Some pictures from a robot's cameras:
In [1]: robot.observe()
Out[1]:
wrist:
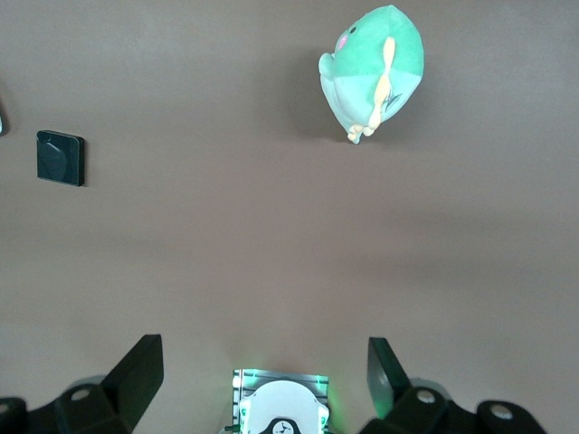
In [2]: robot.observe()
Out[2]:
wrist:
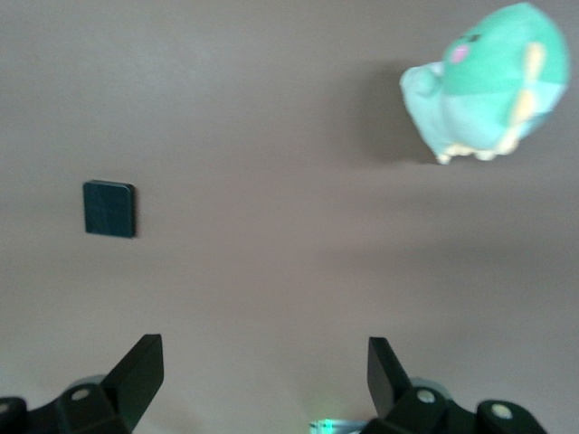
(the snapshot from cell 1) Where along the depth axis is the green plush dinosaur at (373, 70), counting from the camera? ~37.4 cm
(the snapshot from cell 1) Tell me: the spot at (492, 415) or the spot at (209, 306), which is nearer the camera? The spot at (492, 415)
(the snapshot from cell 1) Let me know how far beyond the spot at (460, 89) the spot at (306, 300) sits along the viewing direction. ~11.9 cm
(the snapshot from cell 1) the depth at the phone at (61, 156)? ~58.7 cm
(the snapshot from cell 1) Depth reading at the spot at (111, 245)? ~64.5 cm
